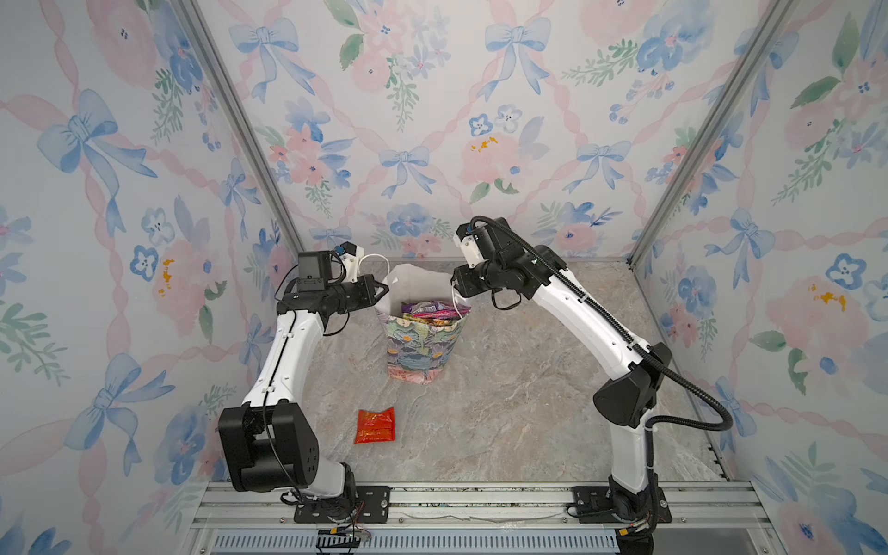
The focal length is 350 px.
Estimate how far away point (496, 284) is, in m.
0.655
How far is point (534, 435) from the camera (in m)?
0.854
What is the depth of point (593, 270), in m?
1.214
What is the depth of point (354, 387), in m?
0.931
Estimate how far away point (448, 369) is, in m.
0.966
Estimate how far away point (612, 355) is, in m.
0.503
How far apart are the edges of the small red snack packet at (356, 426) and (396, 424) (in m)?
0.098
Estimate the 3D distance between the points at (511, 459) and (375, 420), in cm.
33.9
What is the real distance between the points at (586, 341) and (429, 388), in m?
0.510
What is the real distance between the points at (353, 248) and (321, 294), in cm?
18.6
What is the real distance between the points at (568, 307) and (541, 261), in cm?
8.3
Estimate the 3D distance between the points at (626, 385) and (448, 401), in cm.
51.5
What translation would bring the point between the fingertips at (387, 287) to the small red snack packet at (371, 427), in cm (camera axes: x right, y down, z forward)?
-4.2, 34.1, 2.0
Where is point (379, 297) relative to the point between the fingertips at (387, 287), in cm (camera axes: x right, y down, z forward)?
-1.1, 2.3, -4.2
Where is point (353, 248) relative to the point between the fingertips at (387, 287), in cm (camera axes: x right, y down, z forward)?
-6.3, -8.6, -7.0
